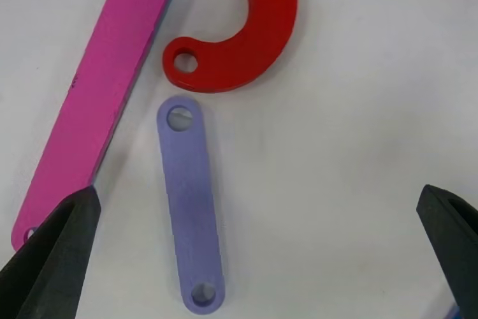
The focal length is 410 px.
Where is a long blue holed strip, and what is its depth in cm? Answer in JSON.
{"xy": [182, 140], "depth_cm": 16.3}
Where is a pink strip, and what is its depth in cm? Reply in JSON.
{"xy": [100, 110], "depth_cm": 15.5}
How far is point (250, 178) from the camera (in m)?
0.17
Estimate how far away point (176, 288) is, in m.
0.17
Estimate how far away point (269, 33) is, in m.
0.16
